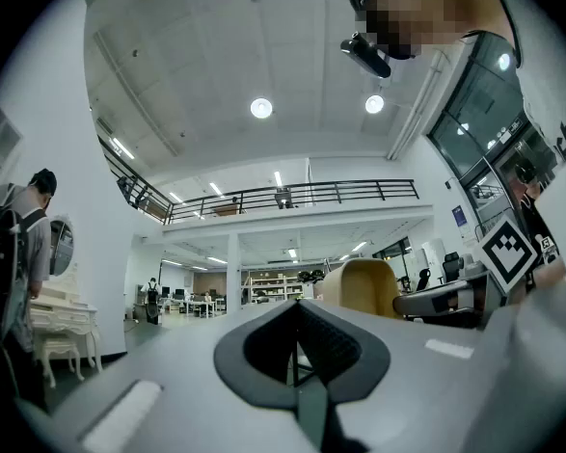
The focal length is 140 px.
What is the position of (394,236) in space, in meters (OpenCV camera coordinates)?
(4.217, 0.367, 4.612)

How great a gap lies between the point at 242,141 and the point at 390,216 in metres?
4.87

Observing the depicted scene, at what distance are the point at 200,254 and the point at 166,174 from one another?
3260 millimetres

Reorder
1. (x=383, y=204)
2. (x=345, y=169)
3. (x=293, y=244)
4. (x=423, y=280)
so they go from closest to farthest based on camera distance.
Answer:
(x=423, y=280)
(x=383, y=204)
(x=345, y=169)
(x=293, y=244)

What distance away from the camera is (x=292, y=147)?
4103 millimetres

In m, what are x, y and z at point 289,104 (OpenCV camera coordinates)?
(0.134, -3.554, 3.539)

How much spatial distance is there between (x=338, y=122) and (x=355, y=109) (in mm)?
675

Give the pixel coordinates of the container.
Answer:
[359,284]

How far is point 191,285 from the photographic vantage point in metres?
6.72

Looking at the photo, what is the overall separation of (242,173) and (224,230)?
3.48 m

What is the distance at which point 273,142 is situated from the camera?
13.916 feet

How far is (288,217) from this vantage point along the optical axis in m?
3.15

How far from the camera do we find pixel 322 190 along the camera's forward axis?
361.2cm

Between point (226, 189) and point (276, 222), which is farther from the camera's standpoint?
point (226, 189)

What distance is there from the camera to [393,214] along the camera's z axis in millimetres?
2910

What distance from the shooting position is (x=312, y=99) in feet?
11.06

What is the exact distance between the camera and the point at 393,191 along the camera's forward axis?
3333mm
